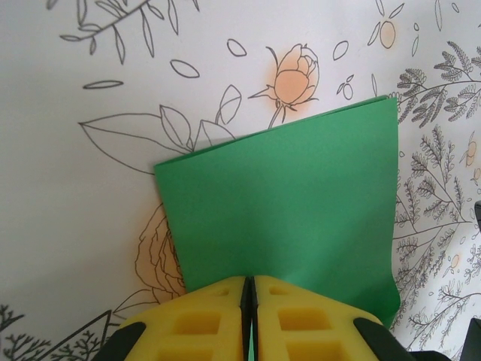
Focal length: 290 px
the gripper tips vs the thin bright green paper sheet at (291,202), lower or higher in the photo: Lower.
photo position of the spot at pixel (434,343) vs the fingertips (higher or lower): Lower.
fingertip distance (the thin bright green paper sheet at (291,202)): 3.1 centimeters.
